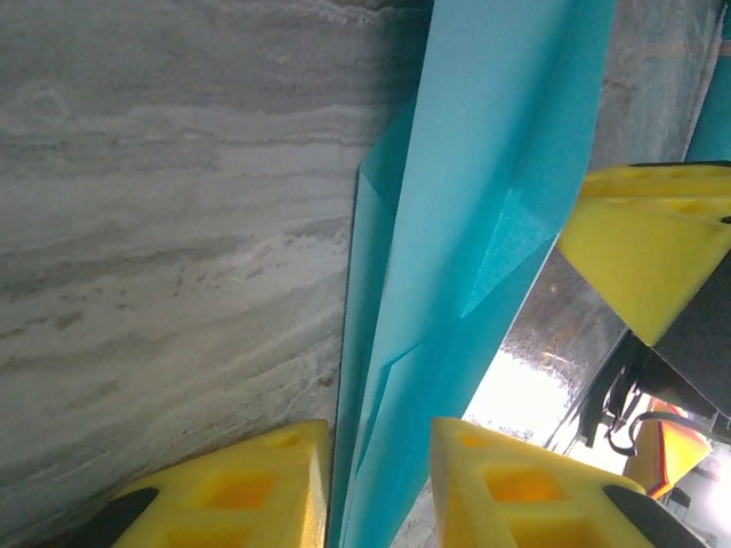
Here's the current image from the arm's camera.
Query: If I'm looking through this camera, how far away is point (231, 219)? Tell me briefly.
Result: From where the picture was taken, point (231, 219) is about 70 mm away.
Query: If I'm looking through this camera, how far away is point (493, 46)? Tell me briefly.
Result: From where the picture was taken, point (493, 46) is about 95 mm away.
Query: If I'm looking through this camera, how far away is point (400, 506)? Tell me briefly.
Result: From where the picture was taken, point (400, 506) is about 125 mm away.
Query: If I'm looking through this camera, how far away is point (468, 323)? Tell me briefly.
Result: From where the picture was taken, point (468, 323) is about 126 mm away.
Query: If I'm looking through this camera, how far away is point (533, 268)? Tell me briefly.
Result: From where the picture was taken, point (533, 268) is about 120 mm away.
Query: If I'm looking through this camera, how far away is point (205, 266)? Tell me briefly.
Result: From where the picture was taken, point (205, 266) is about 69 mm away.
Query: Please report the distance between the lens and point (298, 41). Tell me briefly.
Result: From the viewpoint of this photo, point (298, 41) is 70 mm away.
